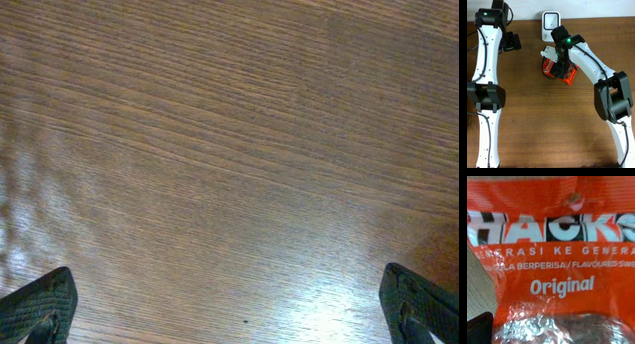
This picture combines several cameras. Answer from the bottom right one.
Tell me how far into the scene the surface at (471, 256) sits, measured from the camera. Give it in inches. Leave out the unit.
4.4

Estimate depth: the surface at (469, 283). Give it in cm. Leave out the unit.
11.6

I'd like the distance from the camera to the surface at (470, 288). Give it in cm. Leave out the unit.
11.6

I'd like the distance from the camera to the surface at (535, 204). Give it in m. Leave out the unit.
0.102

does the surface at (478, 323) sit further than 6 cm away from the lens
Yes.

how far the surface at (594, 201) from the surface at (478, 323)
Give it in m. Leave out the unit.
0.092

